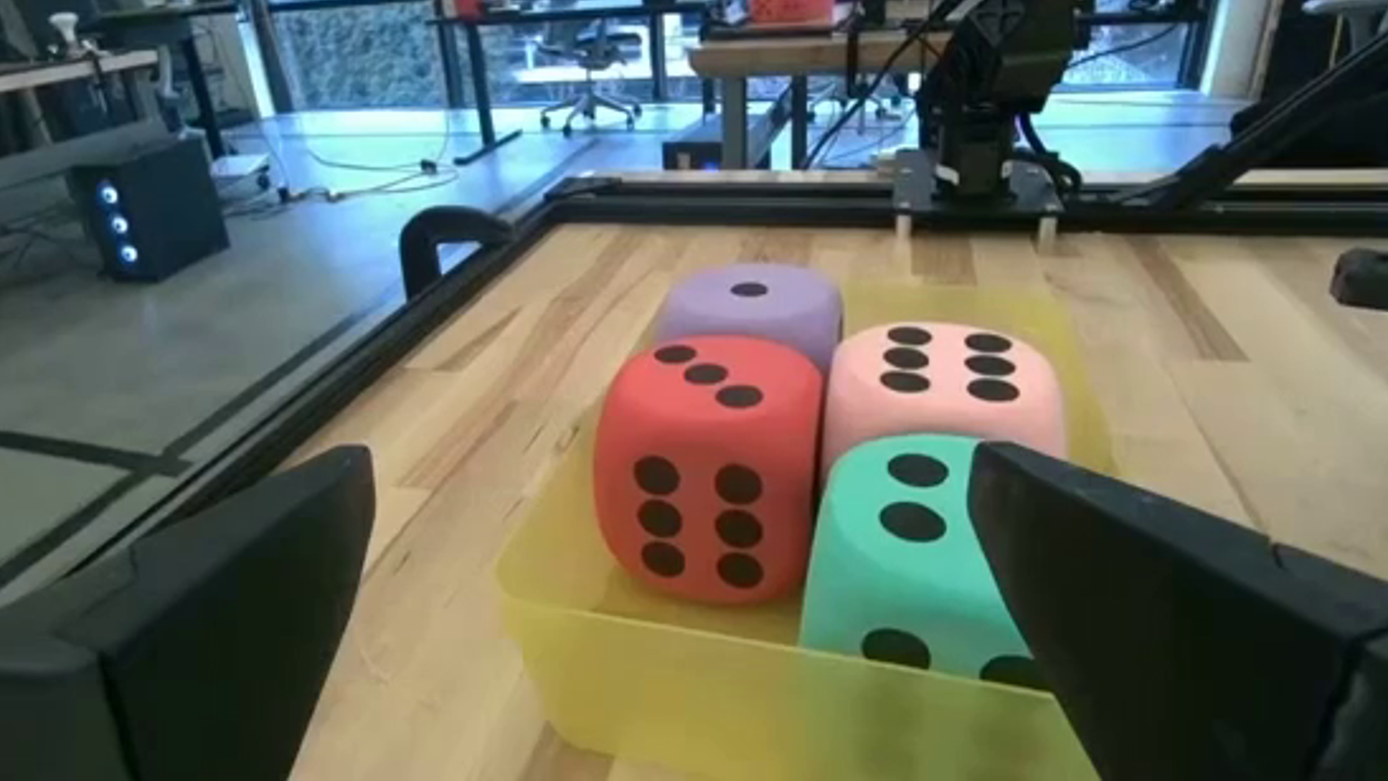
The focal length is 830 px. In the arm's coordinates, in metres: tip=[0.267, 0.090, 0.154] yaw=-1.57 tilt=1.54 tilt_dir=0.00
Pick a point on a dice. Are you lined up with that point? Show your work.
Dice: pixel (709, 465)
Spot straight below the gripper: below the picture
Offset right in the picture ≈ 0.016 m
Offset up in the picture ≈ 0.150 m
Picture right, in the arm's axes = (cos(yaw), sin(yaw)) = (cos(-1.57), sin(-1.57)) = (0.001, -1.000)
Picture up, in the arm's axes = (-sin(yaw), cos(yaw)) = (1.000, 0.001)
Move = offset right * picture right + offset up * picture up = 0.016 * (0.001, -1.000) + 0.150 * (1.000, 0.001) = (0.150, -0.016) m
Target = tip + move = (0.267, 0.090) + (0.150, -0.016) = (0.417, 0.074) m
Distance to move = sqrt(0.150^2 + (-0.016)^2) = 0.151 m
Lined up (within 0.02 m)? 0.151 >= 0.02, so no
